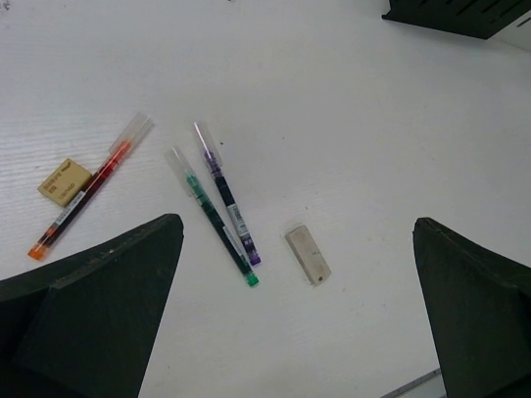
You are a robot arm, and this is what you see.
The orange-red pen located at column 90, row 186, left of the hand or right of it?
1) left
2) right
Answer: 1
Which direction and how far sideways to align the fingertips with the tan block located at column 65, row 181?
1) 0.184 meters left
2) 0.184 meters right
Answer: 1
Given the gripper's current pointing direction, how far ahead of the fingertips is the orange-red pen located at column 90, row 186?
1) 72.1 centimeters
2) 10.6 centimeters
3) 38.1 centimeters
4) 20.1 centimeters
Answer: 2
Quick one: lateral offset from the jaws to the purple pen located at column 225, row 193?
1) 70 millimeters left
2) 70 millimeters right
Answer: 1
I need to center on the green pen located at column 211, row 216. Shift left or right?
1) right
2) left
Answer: 2
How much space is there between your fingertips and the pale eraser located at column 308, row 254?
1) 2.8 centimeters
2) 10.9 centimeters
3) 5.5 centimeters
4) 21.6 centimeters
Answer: 4
